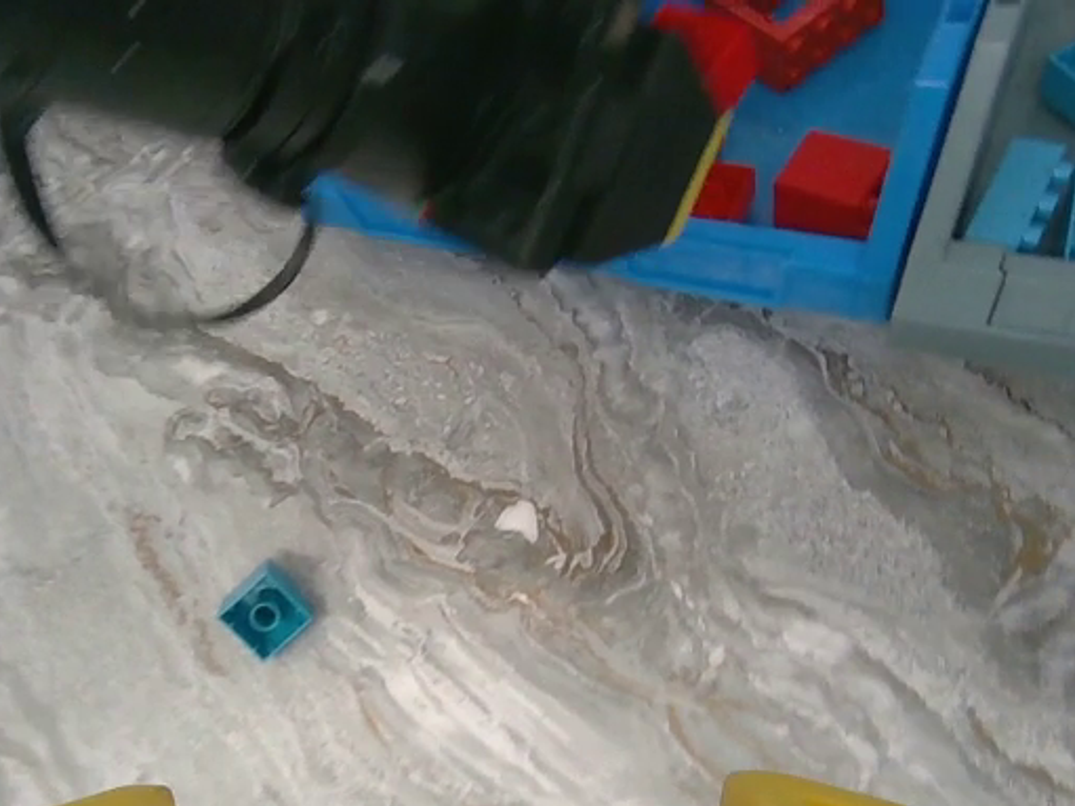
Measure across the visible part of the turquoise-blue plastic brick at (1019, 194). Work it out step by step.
Actual size ≈ 2.5 cm
Opposite edges: (992, 183), (1056, 209)
Size in the image = √((1056 - 992)² + (209 - 183)²) = 69 px
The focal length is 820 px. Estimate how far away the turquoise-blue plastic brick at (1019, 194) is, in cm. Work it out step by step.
Distance = focal length × actual size / size in the image = 820 × 2.5 / 69 = 29.7 cm
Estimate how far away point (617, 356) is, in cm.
39.4
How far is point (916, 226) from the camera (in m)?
0.299
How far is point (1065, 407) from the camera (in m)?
0.318
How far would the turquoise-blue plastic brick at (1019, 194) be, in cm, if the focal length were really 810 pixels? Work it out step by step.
Distance = focal length × actual size / size in the image = 810 × 2.5 / 69 = 29.3 cm
